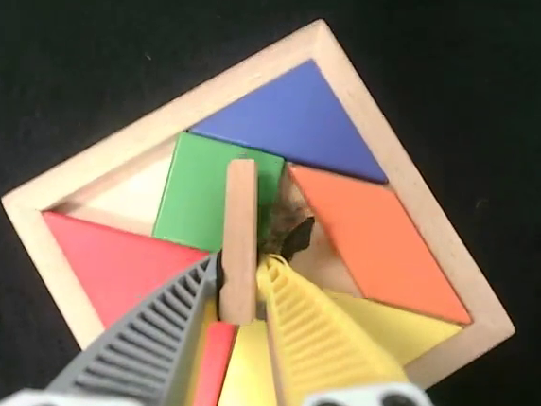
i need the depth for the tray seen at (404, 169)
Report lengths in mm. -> 144 millimetres.
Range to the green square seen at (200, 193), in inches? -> 5.4 inches.
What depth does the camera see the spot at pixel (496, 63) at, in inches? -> 6.0 inches.
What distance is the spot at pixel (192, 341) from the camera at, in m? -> 0.098 metres.
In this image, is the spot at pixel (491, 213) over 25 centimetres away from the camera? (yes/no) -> No.
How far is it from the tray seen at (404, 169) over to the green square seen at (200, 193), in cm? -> 6.7 centimetres.
